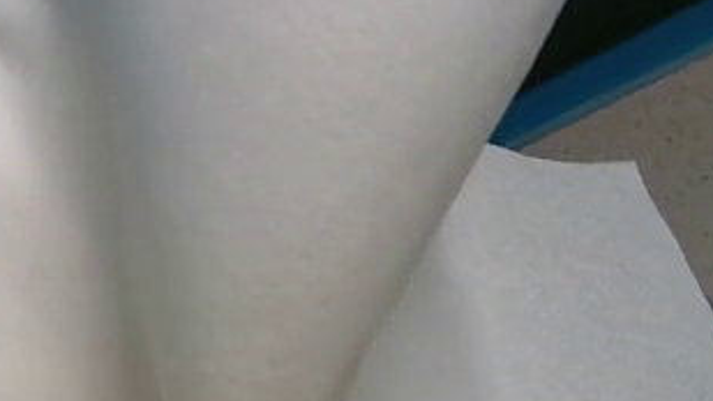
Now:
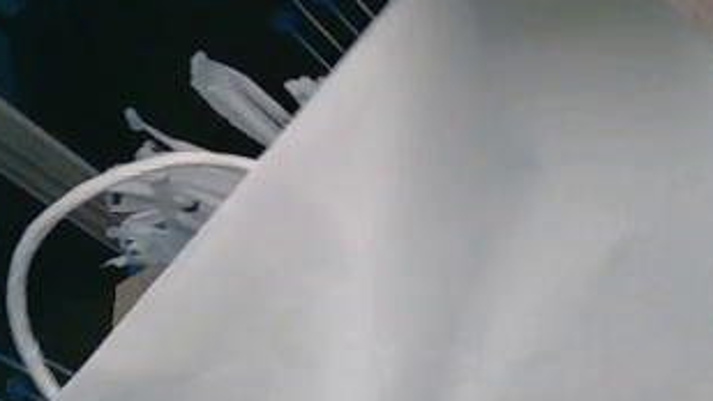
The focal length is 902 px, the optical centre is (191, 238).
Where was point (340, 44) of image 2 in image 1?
hidden
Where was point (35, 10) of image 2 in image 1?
hidden
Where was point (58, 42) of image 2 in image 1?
hidden
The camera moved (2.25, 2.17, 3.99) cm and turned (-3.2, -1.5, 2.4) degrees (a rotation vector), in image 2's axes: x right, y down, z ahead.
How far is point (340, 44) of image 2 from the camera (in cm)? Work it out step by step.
In image 1: hidden, so can't triangulate
Depth: about 71.4 cm
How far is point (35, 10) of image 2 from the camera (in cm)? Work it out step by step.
In image 1: hidden, so can't triangulate
Depth: about 70.5 cm
